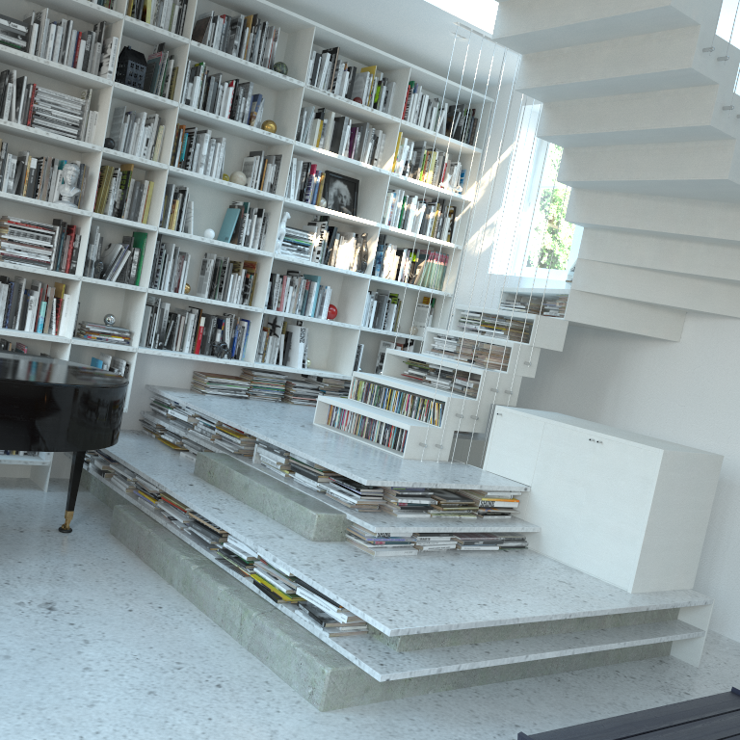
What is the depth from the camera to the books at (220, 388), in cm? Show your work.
Opposite edges: (190, 387), (248, 391)
Real span across the line of sight ≈ 38.9 cm
Span in pixels = √((248 − 190)² + (391 − 387)²) = 58 px
Focal length ≈ 850 px
Distance = focal length × real span ÷ span in pixels = 850 × 38.9 ÷ 58 = 570.1 cm
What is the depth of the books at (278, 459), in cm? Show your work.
Opposite edges: (259, 456), (288, 462)
Real span across the line of sight ≈ 15.0 cm
Span in pixels = √((288 − 259)² + (462 − 456)²) = 30 px
Distance = focal length × real span ÷ span in pixels = 850 × 15.0 ÷ 30 = 425.0 cm
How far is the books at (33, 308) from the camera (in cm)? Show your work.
Opposite edges: (35, 290), (29, 332)
Real span across the line of sight ≈ 24.7 cm
Span in pixels = √((35 − 29)² + (332 − 290)²) = 42 px
Distance = focal length × real span ÷ span in pixels = 850 × 24.7 ÷ 42 = 499.9 cm
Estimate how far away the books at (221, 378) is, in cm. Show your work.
Opposite edges: (192, 375), (249, 383)
Real span across the line of sight ≈ 39.0 cm
Span in pixels = √((249 − 192)² + (383 − 375)²) = 58 px
Distance = focal length × real span ÷ span in pixels = 850 × 39.0 ÷ 58 = 571.6 cm
